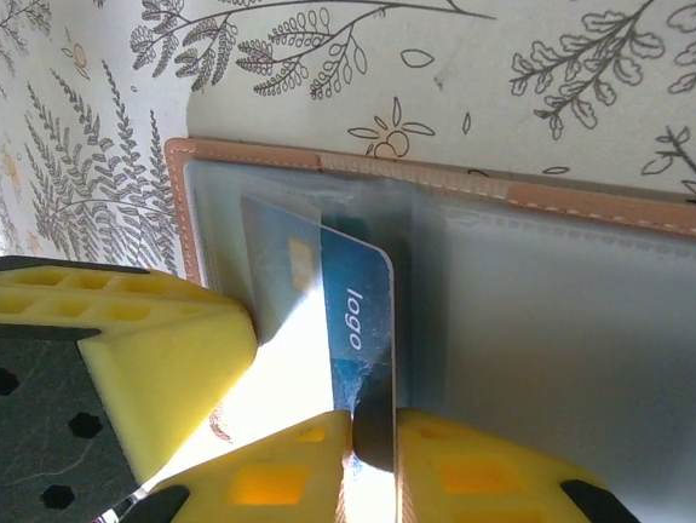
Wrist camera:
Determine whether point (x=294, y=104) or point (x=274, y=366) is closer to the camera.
point (x=294, y=104)
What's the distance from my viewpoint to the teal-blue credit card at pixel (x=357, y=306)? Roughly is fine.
4 inches
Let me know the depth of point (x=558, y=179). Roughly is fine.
3 inches
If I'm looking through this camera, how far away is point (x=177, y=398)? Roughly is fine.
4 inches
